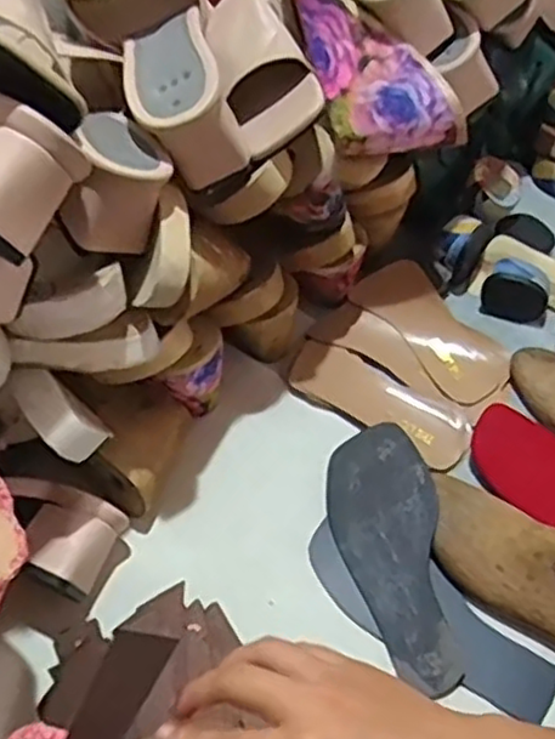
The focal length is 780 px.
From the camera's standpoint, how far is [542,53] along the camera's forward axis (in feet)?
2.507

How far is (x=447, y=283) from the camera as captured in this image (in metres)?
0.750

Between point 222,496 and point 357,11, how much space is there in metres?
0.387

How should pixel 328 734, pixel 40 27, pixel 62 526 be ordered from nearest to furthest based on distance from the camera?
pixel 328 734 < pixel 40 27 < pixel 62 526

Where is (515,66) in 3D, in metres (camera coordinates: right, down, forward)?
(0.240, -0.304, 0.779)

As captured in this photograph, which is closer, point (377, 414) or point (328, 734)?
point (328, 734)

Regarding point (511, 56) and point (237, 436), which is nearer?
point (237, 436)

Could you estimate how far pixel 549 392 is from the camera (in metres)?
0.647

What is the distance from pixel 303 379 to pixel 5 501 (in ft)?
0.957

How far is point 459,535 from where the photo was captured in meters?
0.561

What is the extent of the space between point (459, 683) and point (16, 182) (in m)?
0.411

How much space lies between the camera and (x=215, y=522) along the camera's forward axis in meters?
0.612

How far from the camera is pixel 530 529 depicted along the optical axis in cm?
53.4

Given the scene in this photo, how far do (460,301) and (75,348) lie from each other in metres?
0.386

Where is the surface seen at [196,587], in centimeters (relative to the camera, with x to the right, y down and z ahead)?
(-5.7, 15.9, 57.3)

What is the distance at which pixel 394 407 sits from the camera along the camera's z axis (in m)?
0.659

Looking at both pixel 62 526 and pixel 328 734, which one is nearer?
pixel 328 734

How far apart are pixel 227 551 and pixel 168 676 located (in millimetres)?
123

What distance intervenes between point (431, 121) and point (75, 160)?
0.295 meters

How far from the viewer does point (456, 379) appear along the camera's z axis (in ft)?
2.242

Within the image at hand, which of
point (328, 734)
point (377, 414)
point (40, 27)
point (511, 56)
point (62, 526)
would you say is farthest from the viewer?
point (511, 56)

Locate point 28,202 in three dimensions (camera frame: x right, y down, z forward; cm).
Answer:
(-11.8, -8.0, 40.7)

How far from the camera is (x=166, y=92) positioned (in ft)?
1.621
